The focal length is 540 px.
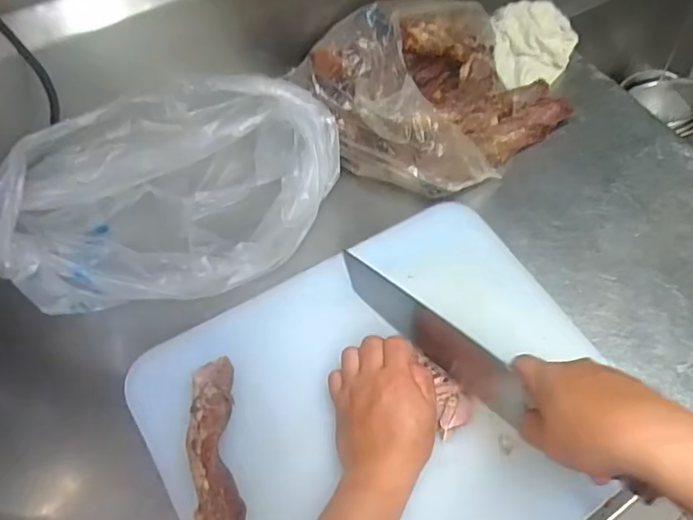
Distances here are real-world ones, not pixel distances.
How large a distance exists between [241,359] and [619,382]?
368 mm

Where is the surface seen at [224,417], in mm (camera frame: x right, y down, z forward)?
(-102, 138, 488)

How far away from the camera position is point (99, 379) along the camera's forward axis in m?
0.689

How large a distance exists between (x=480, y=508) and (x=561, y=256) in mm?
297

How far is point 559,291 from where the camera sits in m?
0.570

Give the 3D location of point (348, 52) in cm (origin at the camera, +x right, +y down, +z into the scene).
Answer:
(0.8, -22.4, 61.6)

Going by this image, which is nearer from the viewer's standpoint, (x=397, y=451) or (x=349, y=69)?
(x=397, y=451)

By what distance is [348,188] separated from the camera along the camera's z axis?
2.262 ft

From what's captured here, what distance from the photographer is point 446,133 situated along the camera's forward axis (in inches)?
23.81

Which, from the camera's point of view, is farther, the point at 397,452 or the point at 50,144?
the point at 50,144

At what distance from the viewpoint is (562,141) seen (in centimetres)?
68.3

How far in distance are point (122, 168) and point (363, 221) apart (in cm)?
27.0

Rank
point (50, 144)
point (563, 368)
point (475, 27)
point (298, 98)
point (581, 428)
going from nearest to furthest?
point (581, 428), point (563, 368), point (50, 144), point (298, 98), point (475, 27)

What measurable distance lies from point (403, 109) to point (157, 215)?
0.975 feet

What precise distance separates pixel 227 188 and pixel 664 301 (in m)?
0.524

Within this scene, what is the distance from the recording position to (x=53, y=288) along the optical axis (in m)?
0.560

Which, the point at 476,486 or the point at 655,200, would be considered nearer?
the point at 476,486

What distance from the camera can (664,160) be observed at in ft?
2.141

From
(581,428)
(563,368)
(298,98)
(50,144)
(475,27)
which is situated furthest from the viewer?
(475,27)

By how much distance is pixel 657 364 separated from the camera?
508mm

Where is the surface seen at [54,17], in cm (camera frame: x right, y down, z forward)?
(-28.9, -24.5, 63.5)

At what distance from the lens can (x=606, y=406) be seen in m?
0.299

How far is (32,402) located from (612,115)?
0.758 m
